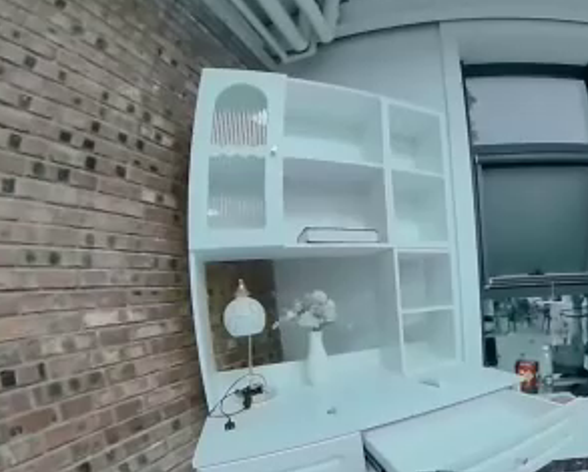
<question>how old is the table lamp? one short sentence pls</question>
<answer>I can't tell the lamp's age from a photo.</answer>
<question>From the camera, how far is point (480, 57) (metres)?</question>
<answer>1.674</answer>
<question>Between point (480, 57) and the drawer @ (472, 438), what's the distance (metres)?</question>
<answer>2.172</answer>
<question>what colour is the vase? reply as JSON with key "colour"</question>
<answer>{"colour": "white"}</answer>
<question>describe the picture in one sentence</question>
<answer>A white hutch-style desk with shelves, a lamp, a vase of flowers and an open drawer stands between a brick wall and a window.</answer>
